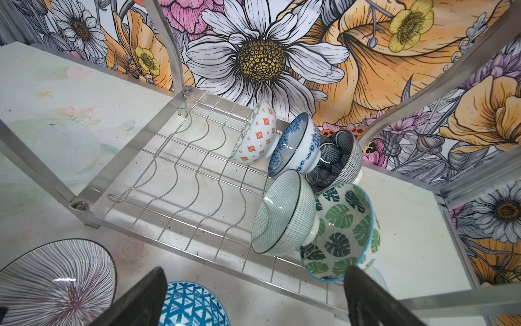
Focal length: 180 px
When the leaf bowl at (344, 246) is dragged toward the photo's centre, which side of it leads, left or right?
Left
Starting at the middle of the photo, does the path to the leaf bowl at (344, 246) head away from or towards the left border?
Away from
